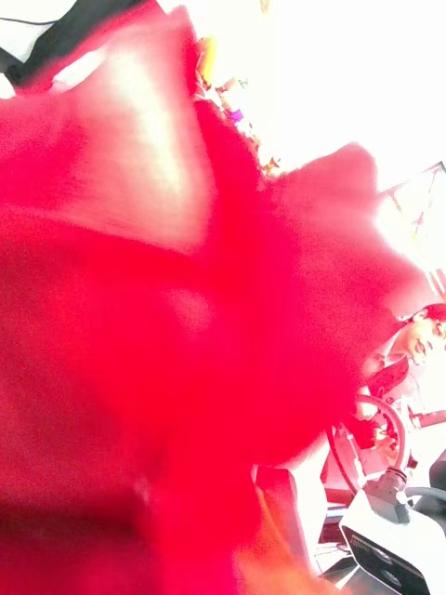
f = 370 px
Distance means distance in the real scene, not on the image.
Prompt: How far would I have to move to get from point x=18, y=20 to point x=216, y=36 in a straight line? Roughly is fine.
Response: 95 cm

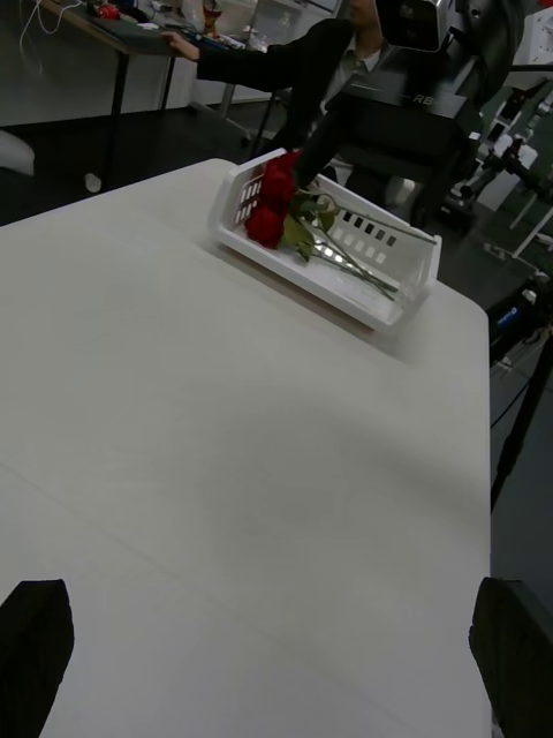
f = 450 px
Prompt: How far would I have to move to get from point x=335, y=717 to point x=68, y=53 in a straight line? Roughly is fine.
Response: 285 cm

